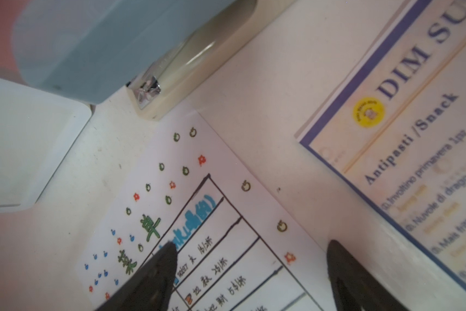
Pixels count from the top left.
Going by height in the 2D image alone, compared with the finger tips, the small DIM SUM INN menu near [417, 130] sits higher.
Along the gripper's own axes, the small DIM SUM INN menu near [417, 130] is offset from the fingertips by 72 millimeters to the right, 58 millimeters up and 14 millimeters forward.
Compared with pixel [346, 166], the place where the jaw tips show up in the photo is lower.
